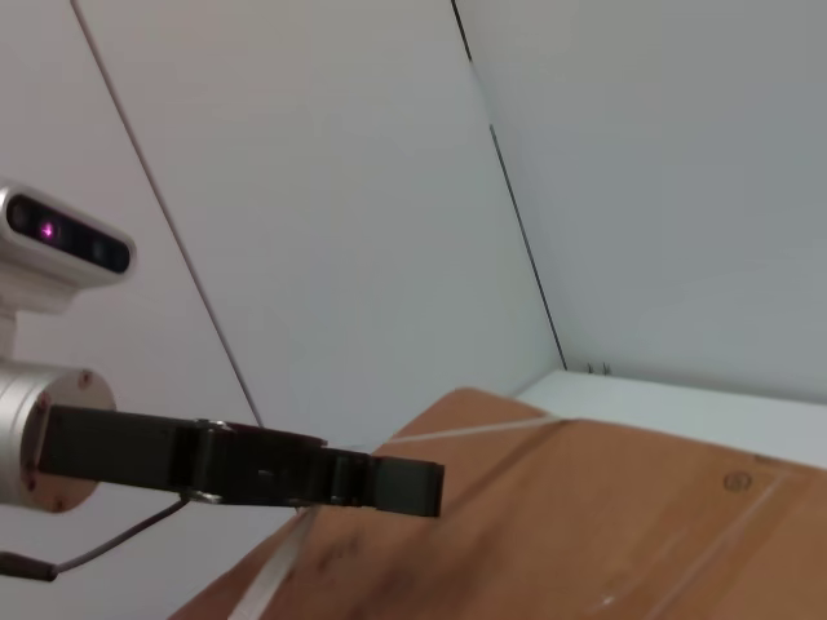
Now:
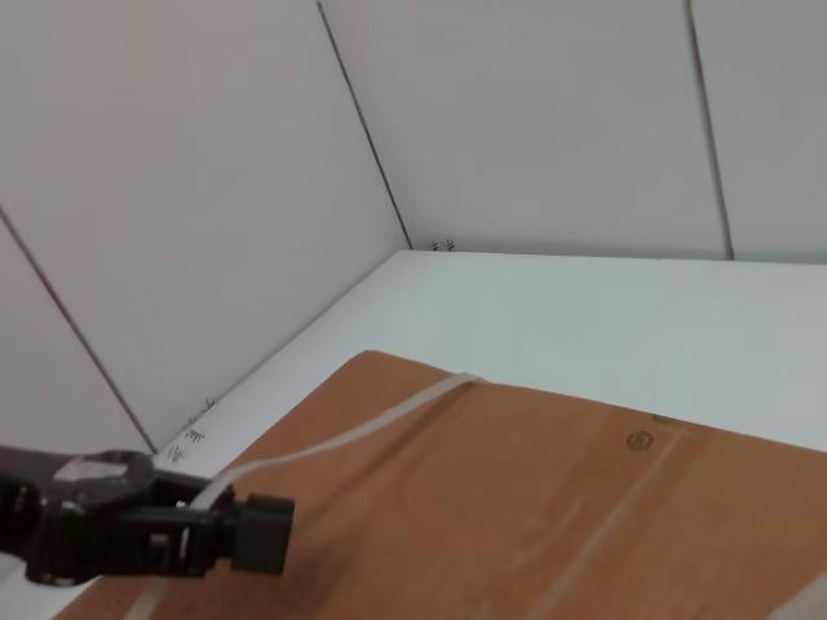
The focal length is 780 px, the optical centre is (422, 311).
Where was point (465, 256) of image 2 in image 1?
[622, 382]
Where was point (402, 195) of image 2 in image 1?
[561, 317]
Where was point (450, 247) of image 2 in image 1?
[605, 371]
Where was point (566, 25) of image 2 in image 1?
[740, 173]
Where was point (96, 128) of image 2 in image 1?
[297, 244]
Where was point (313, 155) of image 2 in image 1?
[480, 275]
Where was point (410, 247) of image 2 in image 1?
[565, 367]
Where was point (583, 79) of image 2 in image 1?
[755, 224]
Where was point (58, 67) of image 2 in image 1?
[273, 192]
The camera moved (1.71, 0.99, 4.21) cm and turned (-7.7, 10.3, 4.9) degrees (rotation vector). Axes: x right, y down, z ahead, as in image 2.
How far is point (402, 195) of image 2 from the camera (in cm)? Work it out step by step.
In image 1: (561, 317)
Lens distortion: small
With the camera's turn undone = (561, 317) rotated by (7.7, -10.3, -4.9) degrees = (415, 206)
Disparity in x = 415 - 402 = 13 px
Pixels from centre = 415 - 422 = -7 px
Depth = (focal length · move right - pixels from centre · move ahead) / disparity = (780 · 1.71 - (-7) · 4.21) / 13 = (1333.8 - (-29.47)) / 13 = 1363.27 / 13 = 104.9 cm
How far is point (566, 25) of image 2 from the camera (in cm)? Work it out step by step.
In image 1: (740, 173)
Lens distortion: small
With the camera's turn undone = (740, 173) rotated by (7.7, -10.3, -4.9) degrees = (577, 51)
Disparity in y = 51 - 25 = 26 px
Pixels from centre = 51 - 311 = -260 px
Depth = (focal length · move down - pixels from centre · move ahead) / disparity = (780 · 0.99 - (-260) · 4.21) / 26 = (772.2 - (-1094.6)) / 26 = 1866.8 / 26 = 71.8 cm
